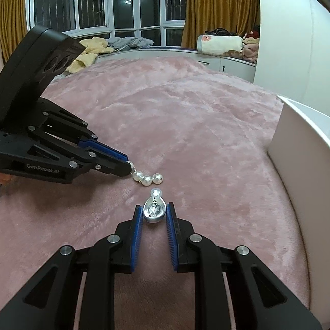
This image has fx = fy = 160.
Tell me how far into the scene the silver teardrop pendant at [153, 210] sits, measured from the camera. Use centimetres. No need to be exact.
12 centimetres.
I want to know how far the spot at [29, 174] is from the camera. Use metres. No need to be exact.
0.08 metres.
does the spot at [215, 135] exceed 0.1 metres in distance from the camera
Yes.
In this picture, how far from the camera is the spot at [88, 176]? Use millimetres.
161 millimetres.
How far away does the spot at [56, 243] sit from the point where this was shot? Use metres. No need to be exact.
0.11 metres.
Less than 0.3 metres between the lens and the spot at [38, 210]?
Yes.
